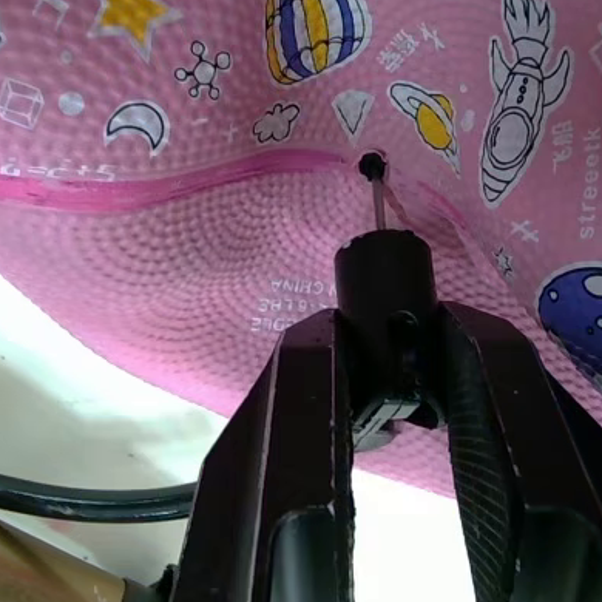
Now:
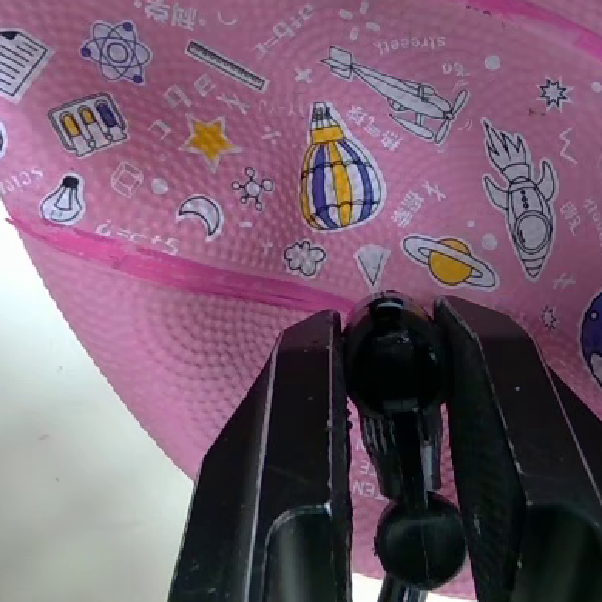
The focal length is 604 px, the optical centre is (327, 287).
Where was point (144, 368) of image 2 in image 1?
moved
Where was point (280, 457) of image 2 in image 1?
on the gripper
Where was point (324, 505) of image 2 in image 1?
on the gripper
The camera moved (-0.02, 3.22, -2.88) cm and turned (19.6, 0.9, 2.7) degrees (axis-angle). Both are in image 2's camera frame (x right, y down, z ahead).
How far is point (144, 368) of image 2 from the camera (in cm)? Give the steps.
In image 1: it moved, so can't triangulate
Depth ≈ 11.0 cm
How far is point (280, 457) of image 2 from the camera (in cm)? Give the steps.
In image 1: it moves with the camera, so can't triangulate
Depth ≈ 6.6 cm
